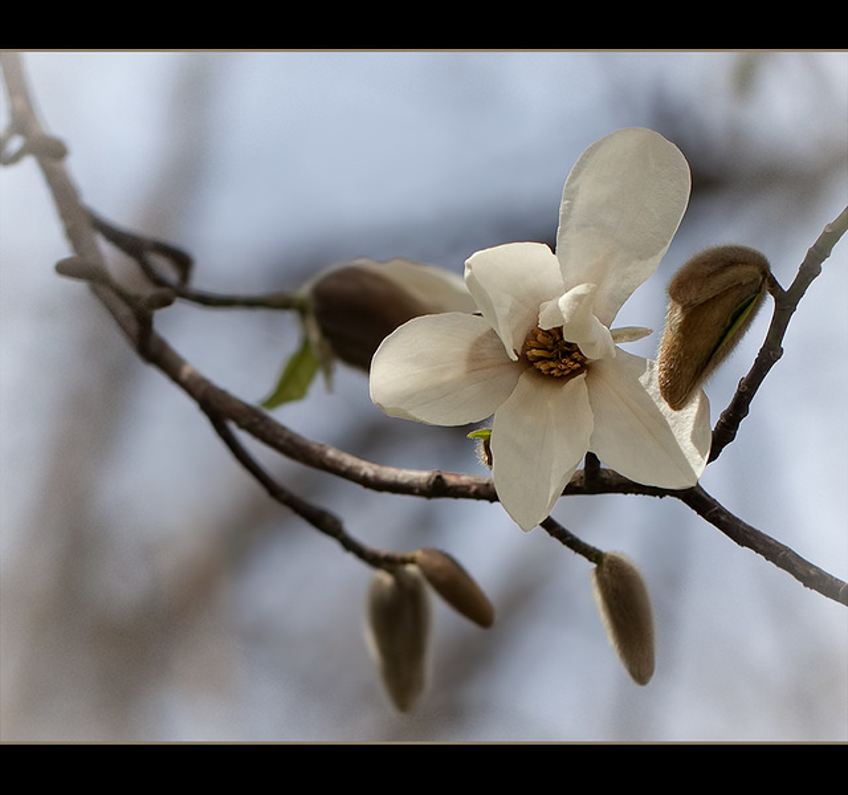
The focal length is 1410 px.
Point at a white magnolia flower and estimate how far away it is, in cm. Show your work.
Pixel: (562, 339)
Endpoints: (498, 494), (653, 133)
Size in the image = √((653 − 498)² + (494 − 133)²) = 393 px
Actual size ≈ 8.6 cm
Distance from the camera = focal length × actual size ÷ size in the image = 1410 × 8.6 ÷ 393 = 30.9 cm
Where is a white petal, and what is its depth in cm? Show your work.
Pixel: (620, 213)
Endpoints: (595, 313), (651, 130)
Size in the image = √((651 − 595)² + (313 − 130)²) = 191 px
Actual size ≈ 4.2 cm
Distance from the camera = focal length × actual size ÷ size in the image = 1410 × 4.2 ÷ 191 = 31.0 cm
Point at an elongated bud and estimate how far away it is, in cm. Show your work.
Pixel: (708, 316)
Endpoints: (665, 400), (743, 247)
Size in the image = √((743 − 665)² + (400 − 247)²) = 172 px
Actual size ≈ 3.6 cm
Distance from the camera = focal length × actual size ÷ size in the image = 1410 × 3.6 ÷ 172 = 29.5 cm
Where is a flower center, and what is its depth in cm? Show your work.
Pixel: (554, 353)
Endpoints: (526, 339), (584, 369)
Size in the image = √((584 − 526)² + (369 − 339)²) = 65 px
Actual size ≈ 1.5 cm
Distance from the camera = focal length × actual size ÷ size in the image = 1410 × 1.5 ÷ 65 = 32.5 cm
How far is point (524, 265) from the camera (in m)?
0.305
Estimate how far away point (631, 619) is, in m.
0.336
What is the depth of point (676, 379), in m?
0.296
